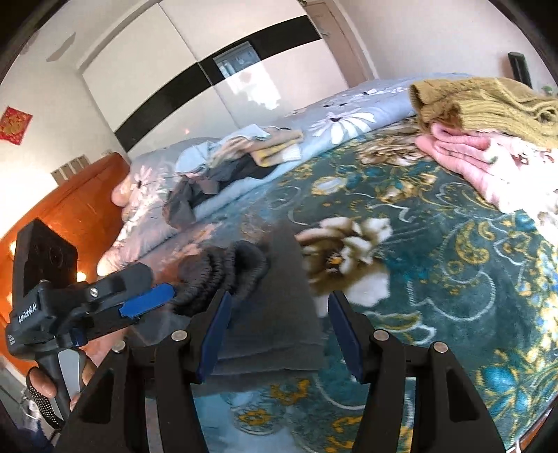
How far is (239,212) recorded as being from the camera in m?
0.521

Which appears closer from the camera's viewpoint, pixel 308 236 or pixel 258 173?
pixel 308 236

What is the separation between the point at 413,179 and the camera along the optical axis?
0.291 m

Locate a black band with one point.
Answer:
[209, 66]

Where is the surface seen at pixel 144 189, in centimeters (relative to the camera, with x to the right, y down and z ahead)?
(-75.9, -29.0, 100.9)

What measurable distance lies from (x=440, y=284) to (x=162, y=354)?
222 mm

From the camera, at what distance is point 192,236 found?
22.69 inches

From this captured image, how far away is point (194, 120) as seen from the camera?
153.8 centimetres

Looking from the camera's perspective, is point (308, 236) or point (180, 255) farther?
point (180, 255)

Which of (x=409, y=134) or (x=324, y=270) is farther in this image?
(x=409, y=134)

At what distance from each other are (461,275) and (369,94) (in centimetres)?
92.7

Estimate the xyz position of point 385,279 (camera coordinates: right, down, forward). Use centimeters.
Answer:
(11.1, 4.1, 20.0)

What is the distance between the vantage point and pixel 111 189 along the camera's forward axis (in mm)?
1159

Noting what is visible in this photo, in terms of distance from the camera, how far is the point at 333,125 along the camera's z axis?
0.512 metres

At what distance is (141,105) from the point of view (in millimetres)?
1346

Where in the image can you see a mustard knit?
[488, 101]

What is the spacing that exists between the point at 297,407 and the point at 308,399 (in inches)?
0.53

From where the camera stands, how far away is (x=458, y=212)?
0.202 meters

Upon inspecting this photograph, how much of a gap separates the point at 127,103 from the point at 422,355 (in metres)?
2.328
